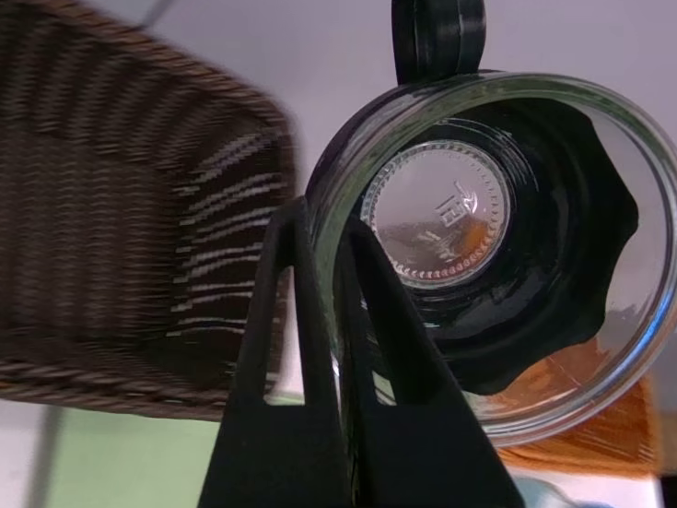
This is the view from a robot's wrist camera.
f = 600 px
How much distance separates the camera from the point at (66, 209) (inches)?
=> 14.1 inches
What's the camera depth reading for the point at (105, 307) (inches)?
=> 14.3 inches
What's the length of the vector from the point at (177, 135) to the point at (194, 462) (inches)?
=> 8.5 inches
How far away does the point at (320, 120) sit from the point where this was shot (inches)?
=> 15.7 inches
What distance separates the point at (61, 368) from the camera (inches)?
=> 10.1 inches
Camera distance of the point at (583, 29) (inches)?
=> 13.7 inches
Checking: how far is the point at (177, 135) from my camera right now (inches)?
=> 14.9 inches
